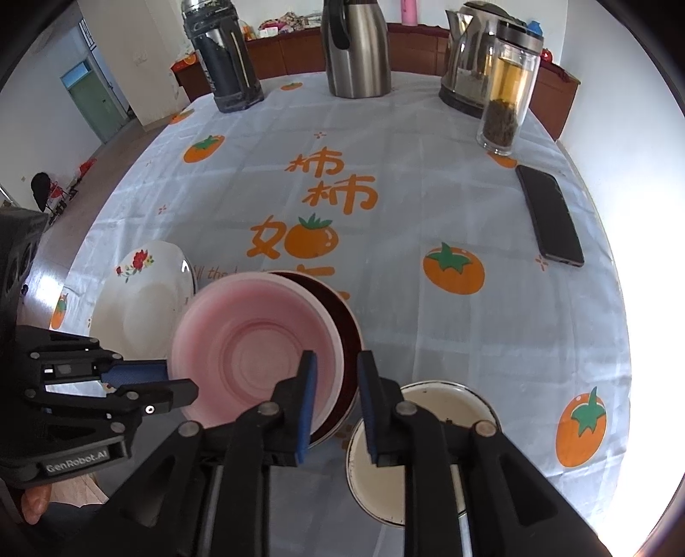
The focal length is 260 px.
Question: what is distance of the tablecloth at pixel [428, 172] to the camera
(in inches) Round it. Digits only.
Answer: 12

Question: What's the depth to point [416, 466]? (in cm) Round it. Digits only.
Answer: 5

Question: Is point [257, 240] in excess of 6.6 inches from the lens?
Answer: yes

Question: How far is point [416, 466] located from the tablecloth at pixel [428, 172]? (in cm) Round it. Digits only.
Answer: 33

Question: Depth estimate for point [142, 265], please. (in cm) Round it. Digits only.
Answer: 25

